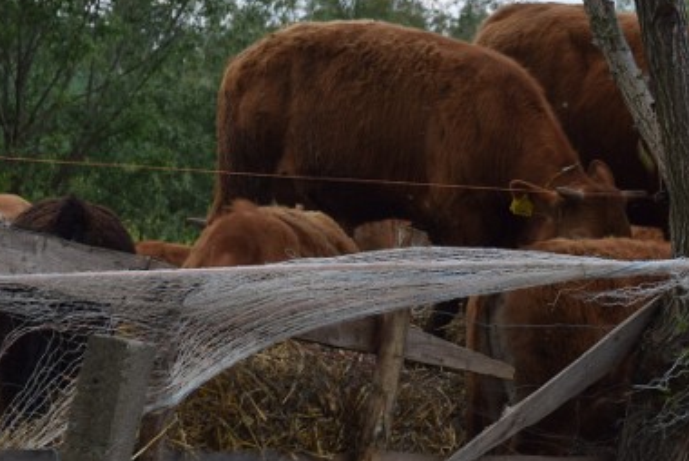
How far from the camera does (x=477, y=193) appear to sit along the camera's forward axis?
11.0 meters

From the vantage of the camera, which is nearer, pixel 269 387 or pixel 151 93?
pixel 269 387

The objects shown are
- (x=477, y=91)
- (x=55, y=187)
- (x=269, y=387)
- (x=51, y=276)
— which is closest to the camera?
(x=51, y=276)

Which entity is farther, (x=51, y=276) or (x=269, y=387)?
(x=269, y=387)

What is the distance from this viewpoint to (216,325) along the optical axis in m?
6.07

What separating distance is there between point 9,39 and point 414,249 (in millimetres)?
15613

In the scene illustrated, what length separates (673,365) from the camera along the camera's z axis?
7.14 metres

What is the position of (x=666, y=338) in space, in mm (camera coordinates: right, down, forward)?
(1402, 470, 7290)

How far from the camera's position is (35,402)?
268 inches

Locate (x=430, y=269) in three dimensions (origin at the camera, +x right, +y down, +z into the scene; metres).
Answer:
(0.32, 0.15, 6.31)

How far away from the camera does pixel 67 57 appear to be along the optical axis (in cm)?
2119

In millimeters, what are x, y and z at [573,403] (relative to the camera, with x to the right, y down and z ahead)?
(1102, 832, 8050)

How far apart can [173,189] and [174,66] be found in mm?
1916

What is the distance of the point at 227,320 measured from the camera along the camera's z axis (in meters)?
6.05

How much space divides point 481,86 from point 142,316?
5.57 meters

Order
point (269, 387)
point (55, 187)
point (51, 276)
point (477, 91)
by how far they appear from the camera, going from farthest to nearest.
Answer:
point (55, 187) → point (477, 91) → point (269, 387) → point (51, 276)

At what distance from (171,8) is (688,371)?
51.9 feet

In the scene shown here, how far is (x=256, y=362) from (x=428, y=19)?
32395 mm

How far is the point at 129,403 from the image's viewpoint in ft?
19.3

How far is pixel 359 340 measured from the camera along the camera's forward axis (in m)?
6.91

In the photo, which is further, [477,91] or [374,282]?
[477,91]

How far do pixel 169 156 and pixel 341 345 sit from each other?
51.6ft

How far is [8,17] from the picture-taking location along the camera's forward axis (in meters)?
21.2
